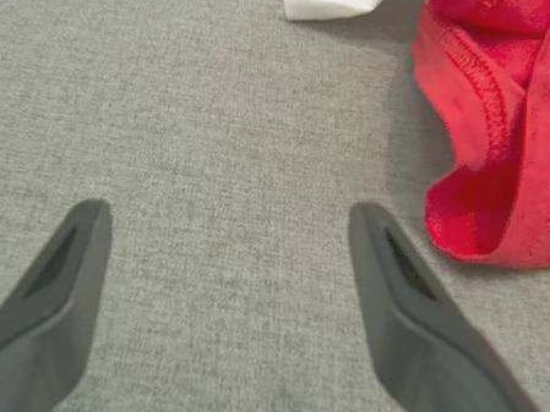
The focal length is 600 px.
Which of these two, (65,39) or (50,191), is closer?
(50,191)

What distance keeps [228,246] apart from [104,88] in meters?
0.077

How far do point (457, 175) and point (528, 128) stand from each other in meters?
0.021

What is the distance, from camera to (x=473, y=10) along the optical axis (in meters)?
0.183

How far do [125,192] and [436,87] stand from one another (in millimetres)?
94

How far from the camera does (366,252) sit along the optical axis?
0.321 ft

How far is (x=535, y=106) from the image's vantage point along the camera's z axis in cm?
16.7

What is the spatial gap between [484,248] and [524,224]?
12 mm

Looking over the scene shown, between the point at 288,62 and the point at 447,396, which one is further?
the point at 288,62

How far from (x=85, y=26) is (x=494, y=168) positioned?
0.155 meters

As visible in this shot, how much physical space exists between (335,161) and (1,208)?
0.101 metres

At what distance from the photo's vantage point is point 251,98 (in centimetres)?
20.7

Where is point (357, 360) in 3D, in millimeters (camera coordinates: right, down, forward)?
(20, 38, 150)

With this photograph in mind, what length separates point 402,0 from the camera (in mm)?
270

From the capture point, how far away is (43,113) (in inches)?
7.37

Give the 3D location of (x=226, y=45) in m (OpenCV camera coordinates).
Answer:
(-0.019, -0.061, 0.227)

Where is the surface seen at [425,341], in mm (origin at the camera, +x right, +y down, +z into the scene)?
(19, 17, 80)

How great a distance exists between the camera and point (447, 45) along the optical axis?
184mm

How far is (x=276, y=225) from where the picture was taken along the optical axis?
0.172 m

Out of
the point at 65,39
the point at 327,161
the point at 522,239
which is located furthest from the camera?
the point at 65,39

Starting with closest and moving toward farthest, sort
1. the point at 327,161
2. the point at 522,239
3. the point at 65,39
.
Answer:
the point at 522,239 → the point at 327,161 → the point at 65,39

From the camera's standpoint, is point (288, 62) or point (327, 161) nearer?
point (327, 161)

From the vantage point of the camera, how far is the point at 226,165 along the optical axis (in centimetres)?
18.4
